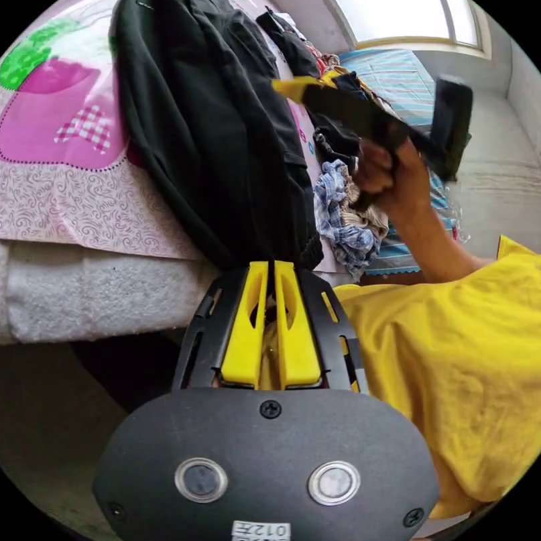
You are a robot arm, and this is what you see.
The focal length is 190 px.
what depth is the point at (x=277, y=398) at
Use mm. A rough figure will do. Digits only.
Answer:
51
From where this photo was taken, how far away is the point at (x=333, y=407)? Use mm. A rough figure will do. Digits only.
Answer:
47
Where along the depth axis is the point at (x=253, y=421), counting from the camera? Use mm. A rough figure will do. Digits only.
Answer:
45
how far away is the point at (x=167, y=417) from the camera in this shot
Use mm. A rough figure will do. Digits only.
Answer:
42
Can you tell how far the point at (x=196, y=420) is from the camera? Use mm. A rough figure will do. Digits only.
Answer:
43
